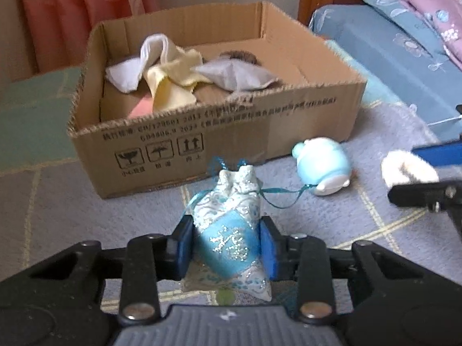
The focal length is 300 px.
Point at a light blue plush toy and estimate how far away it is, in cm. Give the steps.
Pixel: (322, 169)
Edges: (312, 138), (334, 193)
Apparent size = √((334 − 312)² + (193 − 138)²) = 59 px
Actual size ≈ 5.0 cm
Distance = focal length × actual size ÷ apparent size = 300 × 5.0 ÷ 59 = 25.4 cm
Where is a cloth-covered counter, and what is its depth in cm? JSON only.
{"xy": [28, 203], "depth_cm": 24.1}
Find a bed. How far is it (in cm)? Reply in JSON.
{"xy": [413, 62], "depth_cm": 72.8}
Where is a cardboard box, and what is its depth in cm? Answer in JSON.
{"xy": [215, 130], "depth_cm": 23.3}
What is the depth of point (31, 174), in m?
0.266
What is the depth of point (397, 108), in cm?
34.8
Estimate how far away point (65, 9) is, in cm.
55.6
